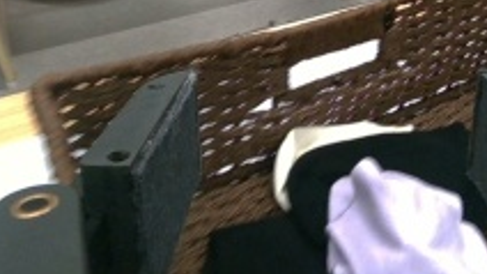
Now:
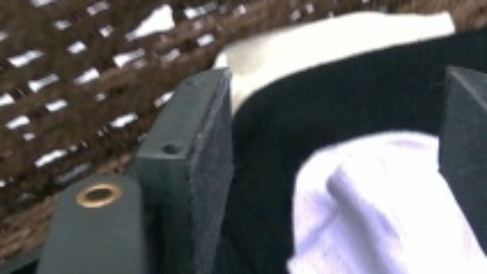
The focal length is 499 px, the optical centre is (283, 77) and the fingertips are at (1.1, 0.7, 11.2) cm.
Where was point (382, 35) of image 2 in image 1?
[375, 131]
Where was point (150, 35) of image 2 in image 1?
[260, 112]
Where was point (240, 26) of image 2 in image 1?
[302, 116]
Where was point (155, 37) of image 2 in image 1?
[262, 113]
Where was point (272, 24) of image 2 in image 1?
[317, 121]
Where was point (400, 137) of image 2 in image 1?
[386, 172]
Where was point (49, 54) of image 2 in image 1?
[215, 111]
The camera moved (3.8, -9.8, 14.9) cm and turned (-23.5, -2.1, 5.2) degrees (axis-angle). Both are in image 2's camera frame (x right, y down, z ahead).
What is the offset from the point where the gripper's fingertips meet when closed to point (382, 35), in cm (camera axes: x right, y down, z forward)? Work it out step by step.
Match in image 1: (375, 131)
Lens distortion: small
With the camera's turn undone = (375, 131) rotated by (23.5, 2.1, -5.2) degrees = (394, -89)
Shift in y = -89 - 35 = -124 px
Pixels from centre = -89 - 77 = -166 px
Depth = (focal length * move down - pixels from centre * move ahead) / shift = (499 * (-9.8) - (-166) * 14.9) / (-124) = (-4890.2 - (-2473.4)) / (-124) = -2416.8 / (-124) = 19.5 cm
Right of the camera = (x - centre x) * depth / focal length = (382 - 283) * 19.5 / 499 = 3.9 cm
Down from the camera = (y - centre y) * depth / focal length = (35 - 77) * 19.5 / 499 = -1.6 cm
Offset = (right, down, depth) - fingertips = (3.9, -1.6, 19.5) - (1.1, 0.7, 11.2) = (2.8, -2.3, 8.3) cm
Between the fingers? no
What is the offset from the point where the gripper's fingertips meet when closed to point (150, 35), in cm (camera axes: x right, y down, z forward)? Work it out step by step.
Match in image 1: (260, 112)
Lens distortion: small
With the camera's turn undone = (260, 112) rotated by (23.5, 2.1, -5.2) degrees = (271, -98)
Shift in y = -98 - 35 = -133 px
Pixels from centre = -98 - 77 = -175 px
Depth = (focal length * move down - pixels from centre * move ahead) / shift = (499 * (-9.8) - (-175) * 14.9) / (-133) = (-4890.2 - (-2607.5)) / (-133) = -2282.7 / (-133) = 17.2 cm
Right of the camera = (x - centre x) * depth / focal length = (150 - 283) * 17.2 / 499 = -4.6 cm
Down from the camera = (y - centre y) * depth / focal length = (35 - 77) * 17.2 / 499 = -1.4 cm
Offset = (right, down, depth) - fingertips = (-4.6, -1.4, 17.2) - (1.1, 0.7, 11.2) = (-5.7, -2.1, 6.0) cm
Between the fingers? no
